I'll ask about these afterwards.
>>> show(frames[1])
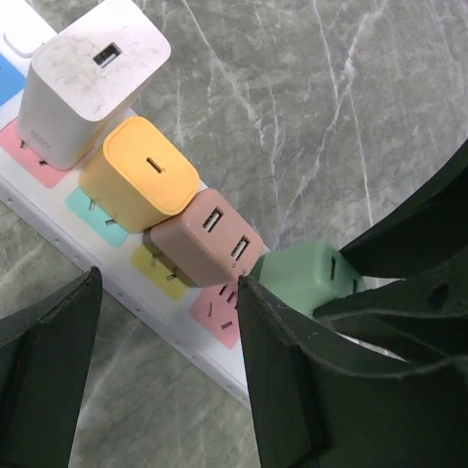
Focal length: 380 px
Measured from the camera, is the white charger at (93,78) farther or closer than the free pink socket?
closer
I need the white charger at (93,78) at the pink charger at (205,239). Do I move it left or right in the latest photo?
right
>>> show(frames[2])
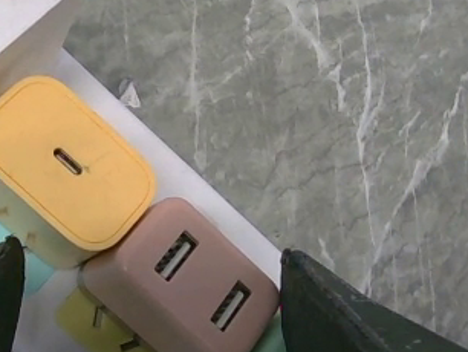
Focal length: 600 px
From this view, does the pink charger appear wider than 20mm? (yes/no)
yes
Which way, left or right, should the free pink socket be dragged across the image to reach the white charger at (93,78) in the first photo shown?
left
